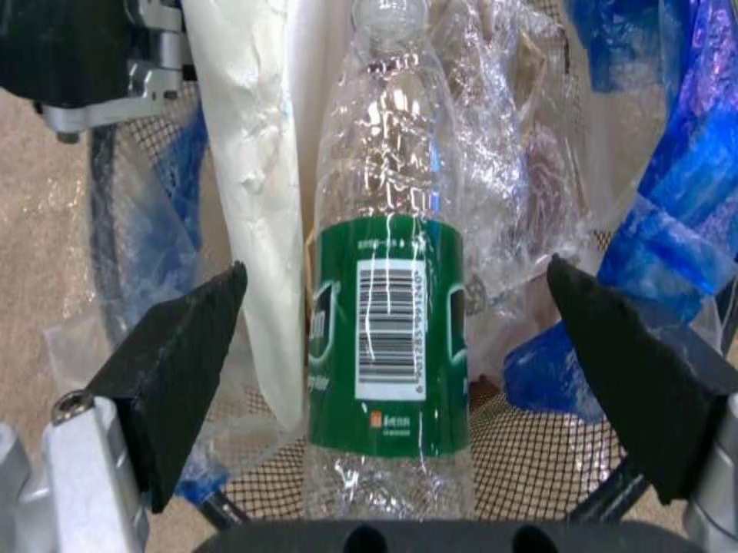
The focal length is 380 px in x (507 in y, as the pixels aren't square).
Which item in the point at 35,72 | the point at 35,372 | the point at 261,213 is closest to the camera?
the point at 35,72

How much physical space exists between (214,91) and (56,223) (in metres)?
0.530

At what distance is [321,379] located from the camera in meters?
0.124

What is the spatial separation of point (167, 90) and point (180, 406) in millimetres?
101

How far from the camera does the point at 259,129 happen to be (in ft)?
0.457

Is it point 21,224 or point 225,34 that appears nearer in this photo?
point 225,34

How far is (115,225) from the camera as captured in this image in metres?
0.148

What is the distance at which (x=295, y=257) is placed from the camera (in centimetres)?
15.1

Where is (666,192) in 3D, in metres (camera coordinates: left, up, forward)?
(-0.086, 0.018, 0.107)

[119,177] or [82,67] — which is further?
[119,177]

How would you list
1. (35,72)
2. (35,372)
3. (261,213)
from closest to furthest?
(35,72), (261,213), (35,372)

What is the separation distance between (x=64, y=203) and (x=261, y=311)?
536 millimetres

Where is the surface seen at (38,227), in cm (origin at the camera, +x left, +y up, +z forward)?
(45.1, 4.9, 51.0)

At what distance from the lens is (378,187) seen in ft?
0.410

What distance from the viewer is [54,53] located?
0.353 ft

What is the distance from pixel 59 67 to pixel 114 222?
0.050 metres

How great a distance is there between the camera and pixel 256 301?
15.3 centimetres

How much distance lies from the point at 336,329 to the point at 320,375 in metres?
0.014

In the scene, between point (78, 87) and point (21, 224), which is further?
point (21, 224)

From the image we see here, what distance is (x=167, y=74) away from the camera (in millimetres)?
140

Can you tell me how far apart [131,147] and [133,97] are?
0.025 metres

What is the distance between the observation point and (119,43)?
0.124 metres

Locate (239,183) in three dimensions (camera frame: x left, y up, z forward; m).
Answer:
(0.049, 0.026, 0.143)
